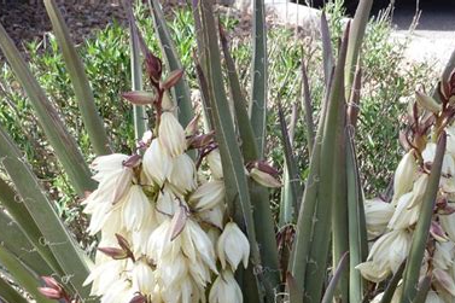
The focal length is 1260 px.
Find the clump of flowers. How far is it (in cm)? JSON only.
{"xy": [165, 299], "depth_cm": 131.2}
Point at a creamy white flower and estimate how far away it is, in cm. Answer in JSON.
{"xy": [386, 256], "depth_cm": 145.5}
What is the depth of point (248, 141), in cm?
153.6
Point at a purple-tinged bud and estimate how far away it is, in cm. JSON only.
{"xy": [139, 98], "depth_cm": 130.1}
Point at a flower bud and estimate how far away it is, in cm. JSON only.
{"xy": [233, 246], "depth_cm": 132.4}
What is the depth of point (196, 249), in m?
1.291
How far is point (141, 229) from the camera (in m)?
1.314
